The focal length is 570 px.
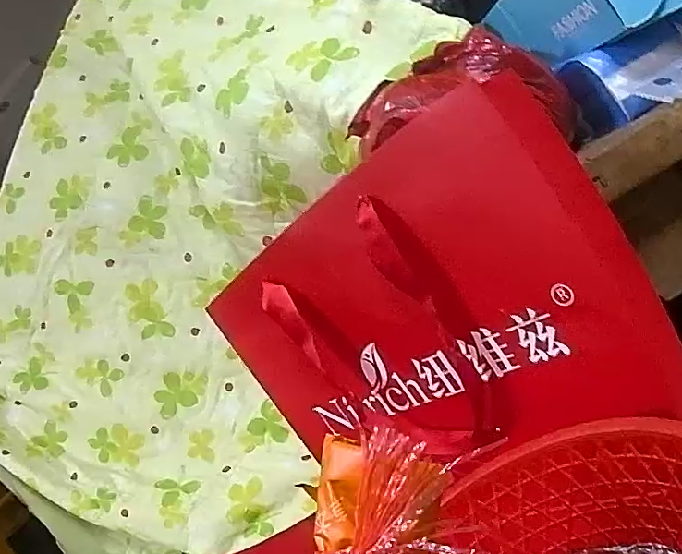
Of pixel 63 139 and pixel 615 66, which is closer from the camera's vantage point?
pixel 615 66

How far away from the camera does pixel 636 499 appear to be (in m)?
0.268

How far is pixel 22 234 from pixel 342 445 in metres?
1.415

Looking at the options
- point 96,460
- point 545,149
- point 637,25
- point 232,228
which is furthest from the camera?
point 96,460

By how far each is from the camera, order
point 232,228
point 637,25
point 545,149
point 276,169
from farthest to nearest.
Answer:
1. point 232,228
2. point 276,169
3. point 637,25
4. point 545,149

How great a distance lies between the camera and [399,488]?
0.104m

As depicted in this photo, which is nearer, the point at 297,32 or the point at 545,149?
the point at 545,149

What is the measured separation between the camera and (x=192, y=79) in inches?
39.93

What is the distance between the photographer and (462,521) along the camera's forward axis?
30.9 cm

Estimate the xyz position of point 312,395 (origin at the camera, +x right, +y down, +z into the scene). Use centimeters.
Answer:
(-2.6, 10.7, 50.3)

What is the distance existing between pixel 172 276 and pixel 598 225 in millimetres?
1052

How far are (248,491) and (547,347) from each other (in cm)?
86.1

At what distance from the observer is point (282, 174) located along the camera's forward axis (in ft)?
2.795

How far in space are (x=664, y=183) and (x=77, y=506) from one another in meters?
1.236

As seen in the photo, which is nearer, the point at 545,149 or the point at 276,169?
the point at 545,149

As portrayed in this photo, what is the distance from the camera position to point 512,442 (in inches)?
15.23

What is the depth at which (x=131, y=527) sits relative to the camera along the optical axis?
105.3 centimetres

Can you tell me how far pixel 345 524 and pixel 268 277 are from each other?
365 mm

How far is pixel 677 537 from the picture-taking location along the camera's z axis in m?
0.249

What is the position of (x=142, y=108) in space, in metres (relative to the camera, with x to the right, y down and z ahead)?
(-0.460, -0.422, 1.255)

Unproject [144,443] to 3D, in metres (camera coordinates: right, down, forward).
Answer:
(-0.445, 0.355, 1.178)

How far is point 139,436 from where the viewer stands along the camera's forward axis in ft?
3.885

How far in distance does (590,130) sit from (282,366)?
0.387 meters
